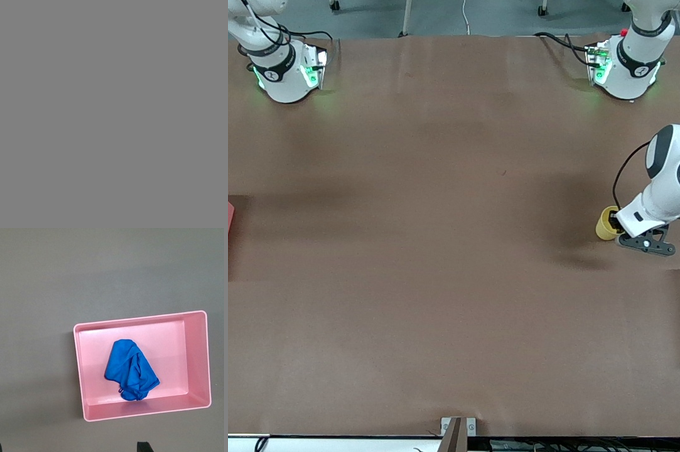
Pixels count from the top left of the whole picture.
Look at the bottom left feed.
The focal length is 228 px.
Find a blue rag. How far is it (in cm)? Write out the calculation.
Position in the image: (130, 369)
Edge pixels: (112, 350), (147, 393)
Apparent size = √((147 − 112)² + (393 − 350)²) = 55 px
True size ≈ 15.1 cm
Depth = focal length × true size / apparent size = 228 × 15.1 / 55 = 62.6 cm
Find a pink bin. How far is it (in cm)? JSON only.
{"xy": [142, 411], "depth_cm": 57.8}
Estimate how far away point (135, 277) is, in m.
0.617
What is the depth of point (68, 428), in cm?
66.5
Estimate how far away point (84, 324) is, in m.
0.547
